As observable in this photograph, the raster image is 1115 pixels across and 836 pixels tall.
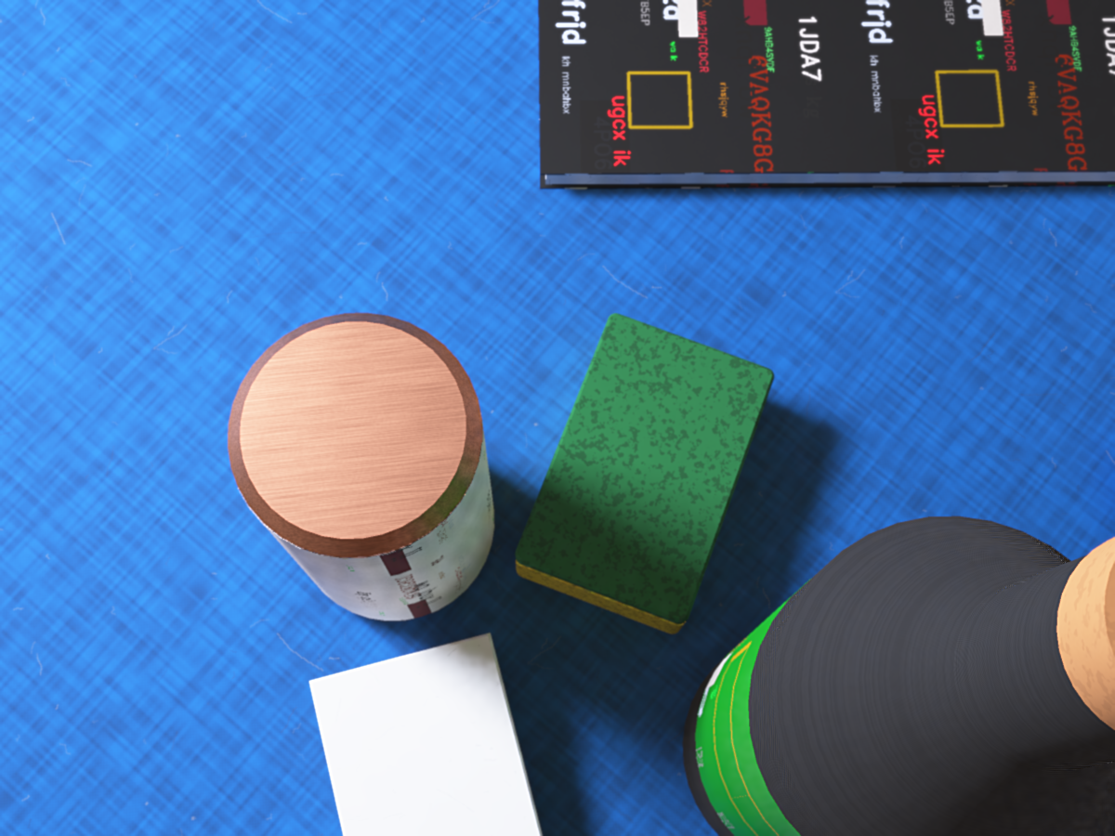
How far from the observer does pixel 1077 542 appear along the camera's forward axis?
490 mm

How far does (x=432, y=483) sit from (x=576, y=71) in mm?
213

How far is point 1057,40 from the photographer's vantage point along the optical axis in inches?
20.82

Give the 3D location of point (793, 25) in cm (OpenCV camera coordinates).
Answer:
(8.6, -14.4, 52.9)

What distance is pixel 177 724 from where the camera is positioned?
46.9cm

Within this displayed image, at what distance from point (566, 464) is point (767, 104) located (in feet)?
0.516

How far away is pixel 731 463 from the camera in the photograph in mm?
465

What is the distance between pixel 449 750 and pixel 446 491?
113 mm

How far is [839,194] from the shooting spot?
524mm

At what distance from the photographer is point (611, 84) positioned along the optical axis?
521mm

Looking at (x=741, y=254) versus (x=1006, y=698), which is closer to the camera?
(x=1006, y=698)

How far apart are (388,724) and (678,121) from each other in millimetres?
233

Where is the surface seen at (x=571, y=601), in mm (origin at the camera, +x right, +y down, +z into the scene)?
(5, 61, 482)

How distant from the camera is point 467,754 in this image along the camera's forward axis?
44.3 centimetres

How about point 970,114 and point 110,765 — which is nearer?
point 110,765

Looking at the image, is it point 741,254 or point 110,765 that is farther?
point 741,254

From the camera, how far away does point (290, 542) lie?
367 millimetres
